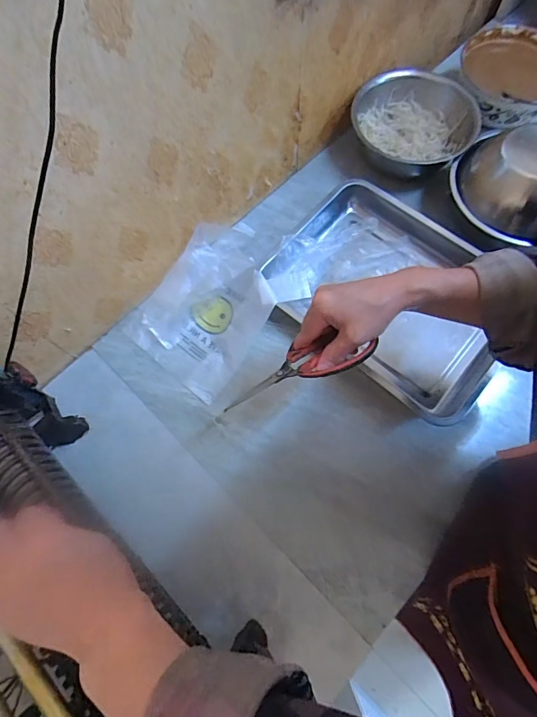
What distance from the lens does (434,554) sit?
0.566m

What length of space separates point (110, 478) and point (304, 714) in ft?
1.473

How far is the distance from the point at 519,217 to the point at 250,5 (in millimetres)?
491

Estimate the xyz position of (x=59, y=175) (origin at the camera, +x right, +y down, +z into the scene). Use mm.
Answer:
(-231, -202, 451)

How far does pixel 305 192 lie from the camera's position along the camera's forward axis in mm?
805

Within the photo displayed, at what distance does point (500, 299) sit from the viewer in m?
0.420

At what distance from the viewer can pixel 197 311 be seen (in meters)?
0.706

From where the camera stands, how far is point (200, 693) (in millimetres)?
233

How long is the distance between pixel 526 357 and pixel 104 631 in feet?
1.512

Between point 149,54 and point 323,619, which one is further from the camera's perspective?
point 323,619

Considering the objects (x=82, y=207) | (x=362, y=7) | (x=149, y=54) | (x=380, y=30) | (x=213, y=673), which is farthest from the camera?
(x=380, y=30)

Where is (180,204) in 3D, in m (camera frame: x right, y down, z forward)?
(-0.135, -0.236, 0.626)

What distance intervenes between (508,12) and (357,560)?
1.208m

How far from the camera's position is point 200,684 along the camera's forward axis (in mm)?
240

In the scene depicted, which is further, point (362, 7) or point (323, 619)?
point (362, 7)

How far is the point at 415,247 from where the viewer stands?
707 mm

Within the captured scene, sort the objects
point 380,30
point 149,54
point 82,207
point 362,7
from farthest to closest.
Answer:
point 380,30, point 362,7, point 82,207, point 149,54

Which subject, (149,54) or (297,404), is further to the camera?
(297,404)

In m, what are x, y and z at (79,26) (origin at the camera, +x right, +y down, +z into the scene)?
(-0.173, -0.303, 0.373)

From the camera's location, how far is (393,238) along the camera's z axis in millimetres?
710

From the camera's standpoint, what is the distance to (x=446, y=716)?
1.176 meters

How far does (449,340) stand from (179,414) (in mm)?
458

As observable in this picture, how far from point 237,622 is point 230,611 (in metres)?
0.016
